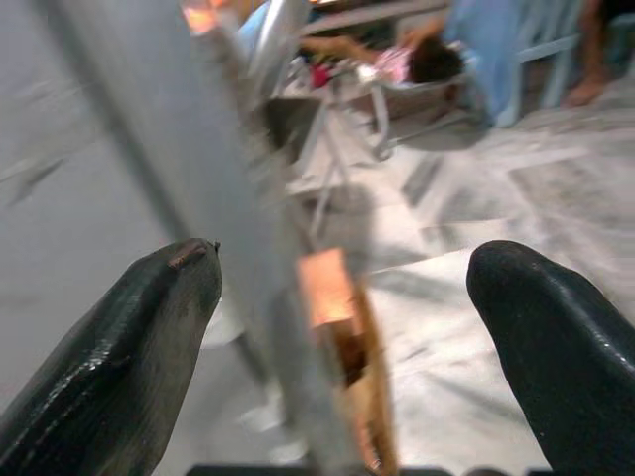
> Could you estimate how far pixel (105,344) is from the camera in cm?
Pixel (105,344) sits about 6.1 centimetres away.
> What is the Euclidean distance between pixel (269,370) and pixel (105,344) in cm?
Just about 24.1 centimetres.
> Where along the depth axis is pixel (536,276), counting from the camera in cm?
7.7 centimetres, roughly.
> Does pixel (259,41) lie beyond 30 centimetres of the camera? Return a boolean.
true
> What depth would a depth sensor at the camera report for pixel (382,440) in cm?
Roughly 76.2 centimetres from the viewpoint.
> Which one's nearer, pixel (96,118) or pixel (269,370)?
It looks like pixel (96,118) is nearer.
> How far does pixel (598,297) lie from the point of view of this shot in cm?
Around 7.0 centimetres.
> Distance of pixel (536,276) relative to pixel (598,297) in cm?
I get 1.1 centimetres.
